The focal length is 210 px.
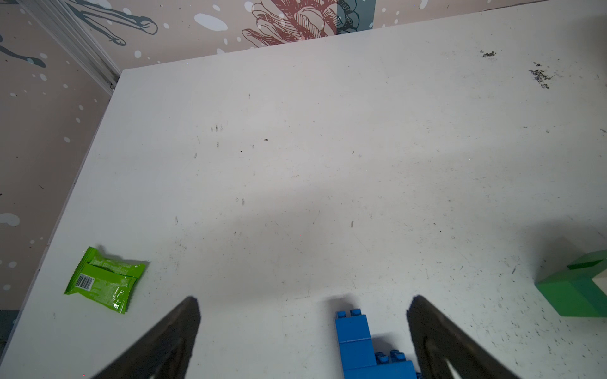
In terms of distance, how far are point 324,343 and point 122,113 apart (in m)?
0.518

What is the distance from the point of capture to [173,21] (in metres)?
0.453

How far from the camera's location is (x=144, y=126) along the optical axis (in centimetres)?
40.2

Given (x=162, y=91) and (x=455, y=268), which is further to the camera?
(x=162, y=91)

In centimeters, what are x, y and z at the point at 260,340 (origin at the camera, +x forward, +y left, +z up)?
(23.5, 4.6, -16.1)

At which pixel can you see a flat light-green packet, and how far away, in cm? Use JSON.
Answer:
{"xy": [105, 281], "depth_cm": 26.1}

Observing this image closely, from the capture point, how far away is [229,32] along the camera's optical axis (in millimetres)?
484

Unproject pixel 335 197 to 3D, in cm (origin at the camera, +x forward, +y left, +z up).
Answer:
(30.6, -4.9, -1.6)

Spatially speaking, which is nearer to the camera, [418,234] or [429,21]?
[418,234]

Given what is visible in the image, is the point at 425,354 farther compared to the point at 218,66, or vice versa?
the point at 218,66

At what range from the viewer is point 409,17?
19.93 inches

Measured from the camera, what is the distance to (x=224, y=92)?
0.427 meters

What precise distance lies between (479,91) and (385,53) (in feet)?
0.610

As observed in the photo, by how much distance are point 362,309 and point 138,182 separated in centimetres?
37.4

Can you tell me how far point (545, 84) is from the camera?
372 millimetres

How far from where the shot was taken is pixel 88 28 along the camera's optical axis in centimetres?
44.2

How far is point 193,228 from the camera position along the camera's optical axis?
0.988 ft

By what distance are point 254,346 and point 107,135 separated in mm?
434
